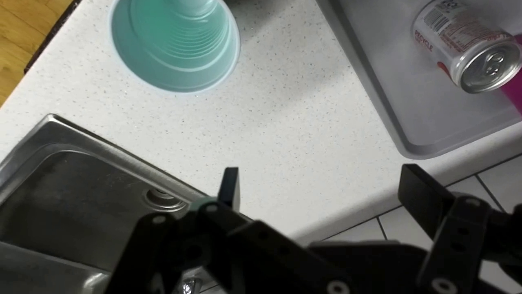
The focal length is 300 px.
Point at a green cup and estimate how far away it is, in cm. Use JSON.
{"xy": [174, 36], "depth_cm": 28.6}
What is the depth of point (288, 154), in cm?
48.6
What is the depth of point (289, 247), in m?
0.084
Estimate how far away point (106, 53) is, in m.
0.340
